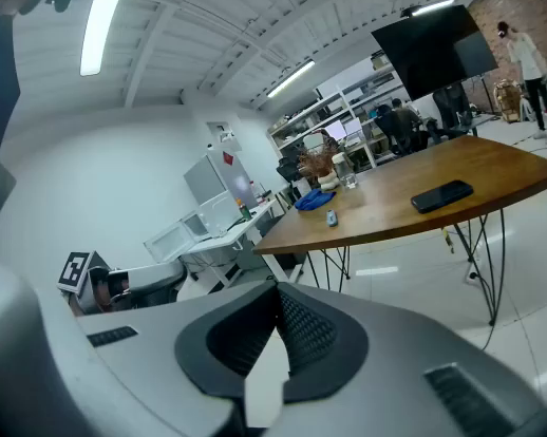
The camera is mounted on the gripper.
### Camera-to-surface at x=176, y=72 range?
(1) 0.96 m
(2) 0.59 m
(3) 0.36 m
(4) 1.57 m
(4)

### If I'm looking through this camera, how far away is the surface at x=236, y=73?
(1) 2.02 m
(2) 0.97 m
(1)

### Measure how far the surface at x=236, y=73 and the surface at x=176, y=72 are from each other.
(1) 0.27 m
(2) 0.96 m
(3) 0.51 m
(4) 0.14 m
(2)

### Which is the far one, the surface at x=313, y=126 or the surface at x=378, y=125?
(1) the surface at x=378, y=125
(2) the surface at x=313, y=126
(2)

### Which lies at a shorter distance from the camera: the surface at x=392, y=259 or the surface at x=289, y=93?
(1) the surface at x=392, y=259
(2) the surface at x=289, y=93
(1)

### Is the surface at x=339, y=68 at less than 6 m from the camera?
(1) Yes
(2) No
(1)

